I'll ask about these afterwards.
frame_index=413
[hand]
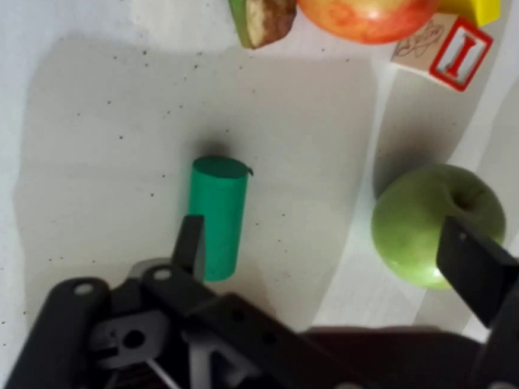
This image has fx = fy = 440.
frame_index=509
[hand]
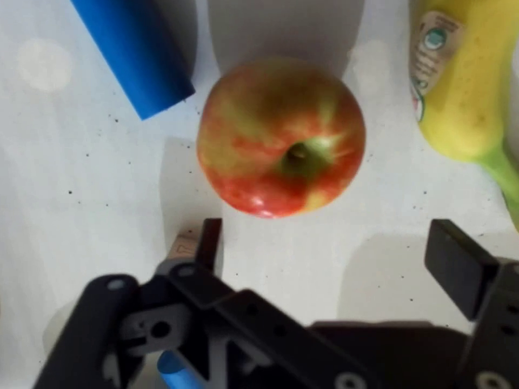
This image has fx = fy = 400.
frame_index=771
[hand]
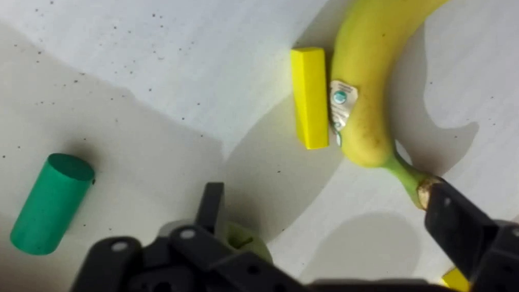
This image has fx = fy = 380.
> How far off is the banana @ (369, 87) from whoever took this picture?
9 inches
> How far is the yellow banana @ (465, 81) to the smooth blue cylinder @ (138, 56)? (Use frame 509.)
5 inches
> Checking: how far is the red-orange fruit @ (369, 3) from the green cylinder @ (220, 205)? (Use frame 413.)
4 inches
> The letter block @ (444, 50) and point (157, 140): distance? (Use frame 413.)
6 inches
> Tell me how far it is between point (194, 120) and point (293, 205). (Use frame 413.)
3 inches
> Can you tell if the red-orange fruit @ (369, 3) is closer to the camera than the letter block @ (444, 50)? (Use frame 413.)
Yes
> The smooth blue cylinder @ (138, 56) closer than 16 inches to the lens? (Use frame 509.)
Yes
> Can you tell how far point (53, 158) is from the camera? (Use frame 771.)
9 inches
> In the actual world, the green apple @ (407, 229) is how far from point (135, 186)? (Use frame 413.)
6 inches
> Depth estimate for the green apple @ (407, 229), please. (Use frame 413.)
9 inches
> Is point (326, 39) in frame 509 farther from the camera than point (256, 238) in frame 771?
No
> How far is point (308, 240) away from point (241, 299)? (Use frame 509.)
5 inches
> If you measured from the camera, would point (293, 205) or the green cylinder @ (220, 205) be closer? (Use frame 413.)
The green cylinder @ (220, 205)
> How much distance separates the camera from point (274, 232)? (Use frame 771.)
11 inches
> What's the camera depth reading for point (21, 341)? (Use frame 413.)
9 inches
